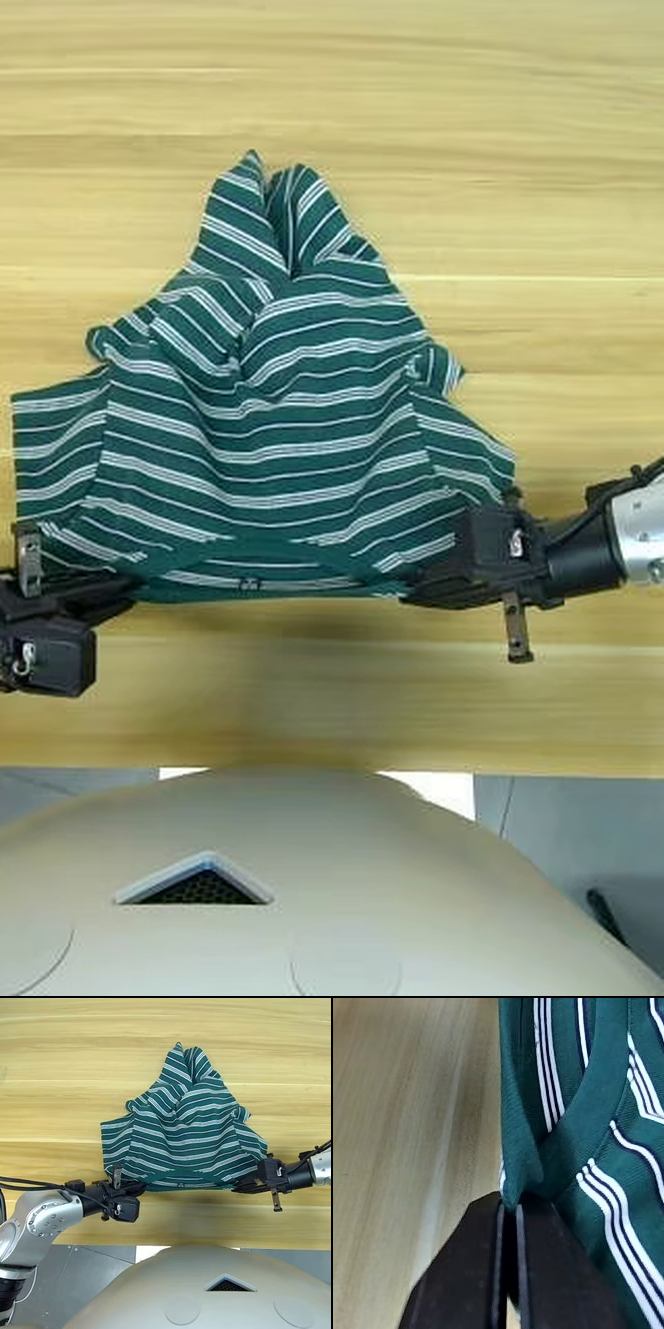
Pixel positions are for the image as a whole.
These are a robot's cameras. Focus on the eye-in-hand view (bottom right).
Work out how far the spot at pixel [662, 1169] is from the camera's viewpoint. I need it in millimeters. approximately 102 millimeters
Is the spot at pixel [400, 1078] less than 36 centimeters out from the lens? yes
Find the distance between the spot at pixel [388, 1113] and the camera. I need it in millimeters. approximately 158 millimeters
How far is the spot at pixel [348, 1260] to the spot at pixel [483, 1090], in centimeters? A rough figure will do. approximately 10 centimeters
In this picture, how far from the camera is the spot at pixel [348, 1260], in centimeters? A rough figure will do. approximately 13 centimeters
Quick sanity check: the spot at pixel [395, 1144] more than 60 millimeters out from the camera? yes
